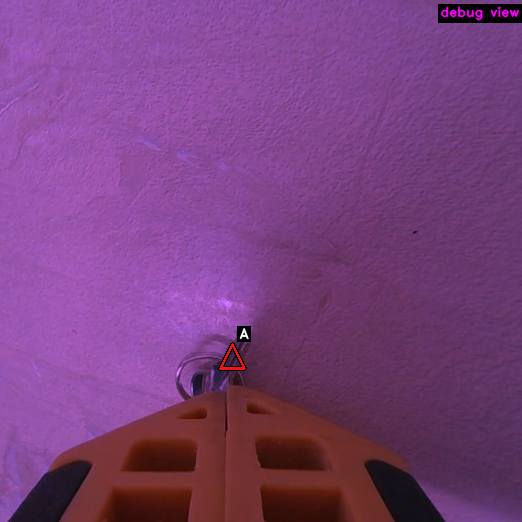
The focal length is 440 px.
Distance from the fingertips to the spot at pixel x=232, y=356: 11 millimeters.
